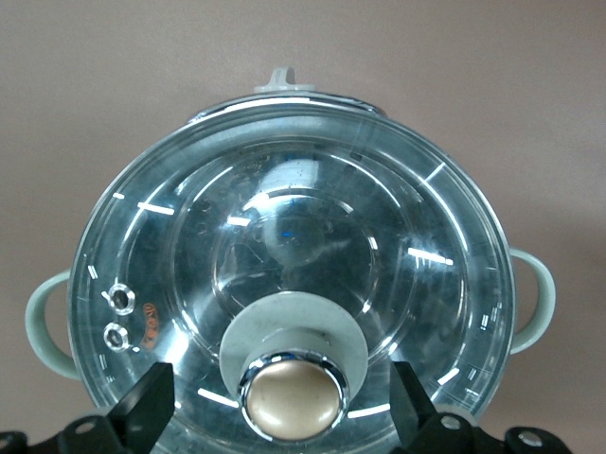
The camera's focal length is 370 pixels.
How far off is the spot at pixel (x=31, y=137) from whoever took this picture?
[a] 60.4 centimetres [b] 15.0 centimetres [c] 30.1 centimetres
c
I want to know how far the spot at pixel (x=33, y=171) is from the tan knob seen at (x=292, y=399).
[a] 3.0 centimetres [b] 6.5 centimetres [c] 14.0 centimetres [d] 30.3 centimetres
d
What's the range from the camera to the tan knob seen at (x=292, y=399)?
[a] 7.4 centimetres [b] 2.1 centimetres [c] 4.0 centimetres [d] 13.8 centimetres
d
I want to know how far the spot at pixel (x=293, y=368) is from the camera.
[a] 13.7 centimetres [b] 25.8 centimetres
a
